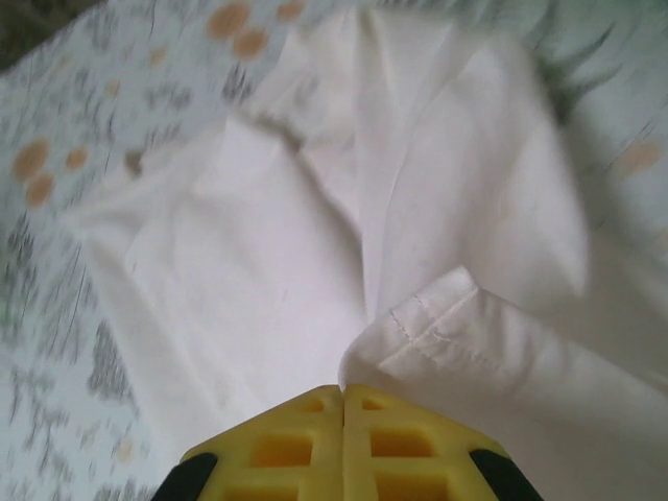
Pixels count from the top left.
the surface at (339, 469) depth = 59 mm
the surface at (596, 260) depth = 176 mm
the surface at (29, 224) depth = 310 mm
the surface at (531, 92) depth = 160 mm
